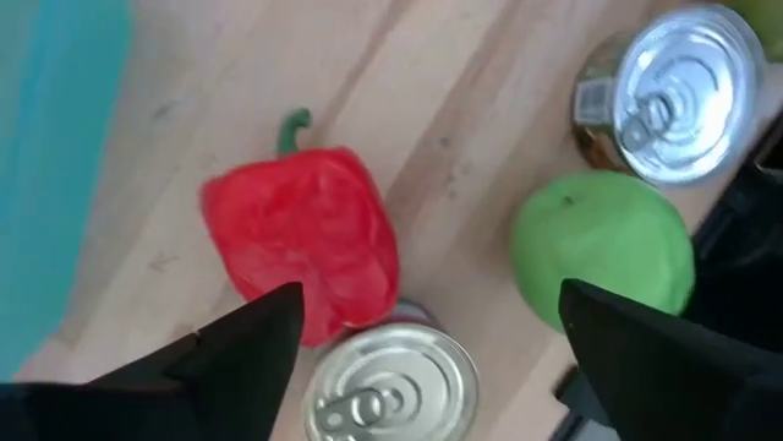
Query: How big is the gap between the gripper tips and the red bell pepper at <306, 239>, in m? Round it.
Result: 0.05 metres
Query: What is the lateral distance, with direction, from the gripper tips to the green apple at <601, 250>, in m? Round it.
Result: Right 0.07 metres
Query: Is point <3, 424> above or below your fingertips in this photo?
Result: Below
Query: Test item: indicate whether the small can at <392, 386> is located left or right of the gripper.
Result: Left
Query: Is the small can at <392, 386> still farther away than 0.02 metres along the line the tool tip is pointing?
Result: Yep
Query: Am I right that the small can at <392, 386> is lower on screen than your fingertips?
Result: Yep
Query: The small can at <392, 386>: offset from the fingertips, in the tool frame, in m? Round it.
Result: Left 0.01 metres, down 0.08 metres and forward 0.05 metres
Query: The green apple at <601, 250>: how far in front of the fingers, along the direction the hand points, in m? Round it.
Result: 0.05 metres
